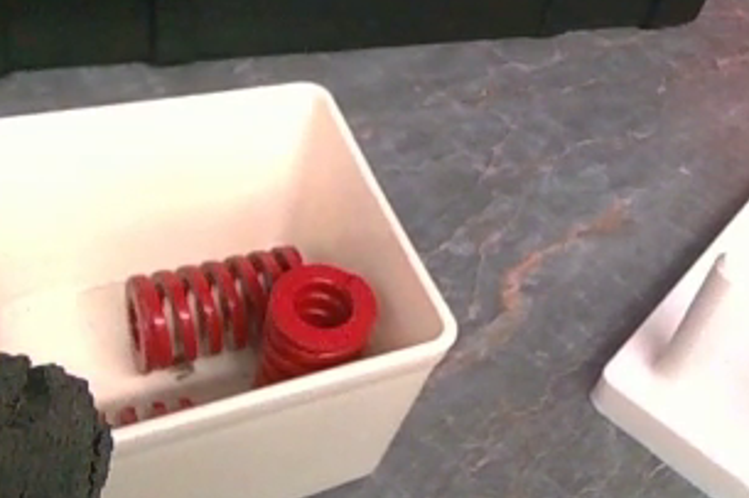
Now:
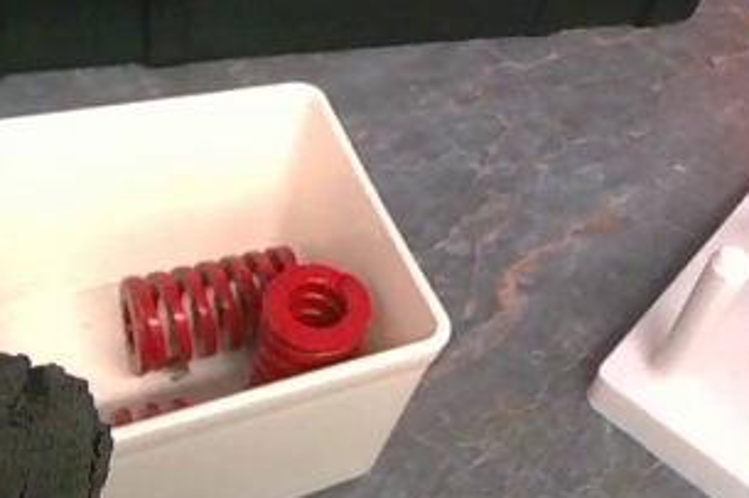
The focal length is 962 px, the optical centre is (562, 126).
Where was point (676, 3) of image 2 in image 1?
[681, 5]
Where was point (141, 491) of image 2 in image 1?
[144, 491]
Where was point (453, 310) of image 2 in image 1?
[458, 311]
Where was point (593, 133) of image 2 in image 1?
[597, 135]
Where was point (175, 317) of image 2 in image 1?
[180, 316]
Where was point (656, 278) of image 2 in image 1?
[660, 280]
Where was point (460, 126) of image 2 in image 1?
[465, 127]
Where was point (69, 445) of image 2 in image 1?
on the gripper
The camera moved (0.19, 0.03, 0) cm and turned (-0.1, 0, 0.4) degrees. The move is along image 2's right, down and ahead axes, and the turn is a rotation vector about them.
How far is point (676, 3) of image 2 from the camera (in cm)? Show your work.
Same point in image 1: (681, 5)
Lens distortion: small
Corrected for the turn = (681, 5) rotated by (0.1, 0, -0.4) degrees = (680, 2)
Disparity in x = 680 - 676 = 4 px, too small to triangulate
Estimated depth ≈ 53.1 cm
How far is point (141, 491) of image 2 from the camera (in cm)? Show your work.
Same point in image 1: (144, 491)
Lens distortion: small
Corrected for the turn = (144, 491) rotated by (0.1, 0, -0.4) degrees = (147, 492)
Disparity in x = 147 - 141 = 6 px, too small to triangulate
Estimated depth ≈ 22.8 cm
